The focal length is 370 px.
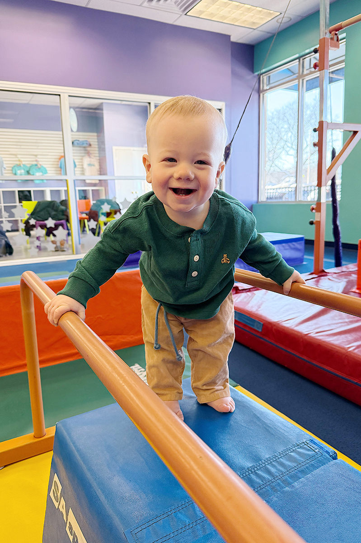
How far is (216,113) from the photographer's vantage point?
725 mm

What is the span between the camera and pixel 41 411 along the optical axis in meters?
1.27

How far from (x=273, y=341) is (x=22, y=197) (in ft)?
10.7

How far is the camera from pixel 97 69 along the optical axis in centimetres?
428

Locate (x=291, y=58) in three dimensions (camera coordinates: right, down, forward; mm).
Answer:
(1661, -3176, 5535)

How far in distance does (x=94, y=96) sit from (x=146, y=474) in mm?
4430

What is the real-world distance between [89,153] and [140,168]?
656 mm

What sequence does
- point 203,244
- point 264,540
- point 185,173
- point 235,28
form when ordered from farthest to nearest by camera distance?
point 235,28
point 203,244
point 185,173
point 264,540

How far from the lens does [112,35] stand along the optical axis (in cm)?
435

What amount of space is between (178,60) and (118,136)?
1289 millimetres

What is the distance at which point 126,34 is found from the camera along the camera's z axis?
4422 millimetres

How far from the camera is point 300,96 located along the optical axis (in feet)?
18.5

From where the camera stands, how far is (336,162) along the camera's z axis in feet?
9.45

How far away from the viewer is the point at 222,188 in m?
5.69

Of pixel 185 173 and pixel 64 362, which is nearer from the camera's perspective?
pixel 185 173

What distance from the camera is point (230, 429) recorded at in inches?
33.6

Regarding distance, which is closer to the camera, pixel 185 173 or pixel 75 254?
pixel 185 173

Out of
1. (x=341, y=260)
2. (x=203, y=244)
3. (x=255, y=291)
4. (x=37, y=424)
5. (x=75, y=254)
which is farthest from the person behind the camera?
(x=75, y=254)

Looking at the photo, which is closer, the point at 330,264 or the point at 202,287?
the point at 202,287

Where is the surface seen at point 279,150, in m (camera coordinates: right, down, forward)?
(1.66, -2.03, 6.21)

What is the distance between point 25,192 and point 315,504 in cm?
407

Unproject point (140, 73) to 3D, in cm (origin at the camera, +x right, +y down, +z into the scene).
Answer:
(-49, -243, 455)

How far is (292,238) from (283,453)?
354cm
